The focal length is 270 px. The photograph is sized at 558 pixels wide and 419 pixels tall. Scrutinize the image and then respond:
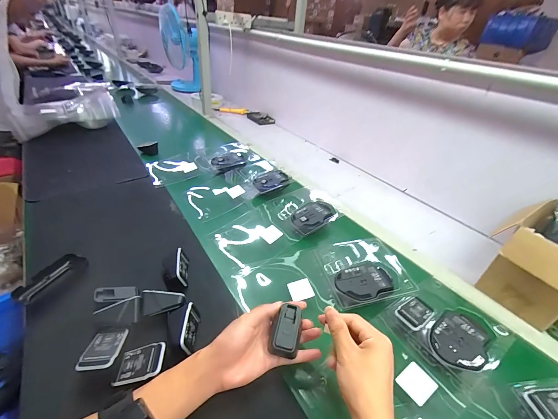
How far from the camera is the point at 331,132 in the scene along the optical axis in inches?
55.50

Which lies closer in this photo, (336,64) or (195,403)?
(195,403)

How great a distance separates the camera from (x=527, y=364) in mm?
412

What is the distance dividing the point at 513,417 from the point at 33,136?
1.595m

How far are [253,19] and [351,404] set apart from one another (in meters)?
1.427

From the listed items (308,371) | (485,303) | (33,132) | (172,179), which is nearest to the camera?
(308,371)

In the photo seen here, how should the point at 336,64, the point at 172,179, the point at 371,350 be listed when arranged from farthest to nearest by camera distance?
the point at 336,64
the point at 172,179
the point at 371,350

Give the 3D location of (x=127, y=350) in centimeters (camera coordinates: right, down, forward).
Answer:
(-22.0, 20.4, 39.6)

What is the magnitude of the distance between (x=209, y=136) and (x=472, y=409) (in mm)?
1586

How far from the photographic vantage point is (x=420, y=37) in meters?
1.429

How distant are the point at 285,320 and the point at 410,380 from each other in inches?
7.78

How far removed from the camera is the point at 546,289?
0.490 metres

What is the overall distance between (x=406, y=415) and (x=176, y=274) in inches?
16.25

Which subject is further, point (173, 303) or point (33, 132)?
point (33, 132)

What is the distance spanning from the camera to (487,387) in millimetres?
386

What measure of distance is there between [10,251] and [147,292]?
865 millimetres

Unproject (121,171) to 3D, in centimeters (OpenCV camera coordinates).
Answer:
(-50.5, -12.3, 87.4)

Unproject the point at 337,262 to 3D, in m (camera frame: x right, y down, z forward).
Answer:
(0.127, 0.115, 0.593)

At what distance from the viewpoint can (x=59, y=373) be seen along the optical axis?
1.218 feet

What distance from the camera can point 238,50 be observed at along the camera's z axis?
1587 mm

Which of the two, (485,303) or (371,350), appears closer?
(371,350)

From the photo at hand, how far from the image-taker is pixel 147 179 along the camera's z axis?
84.0cm

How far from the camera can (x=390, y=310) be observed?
473mm
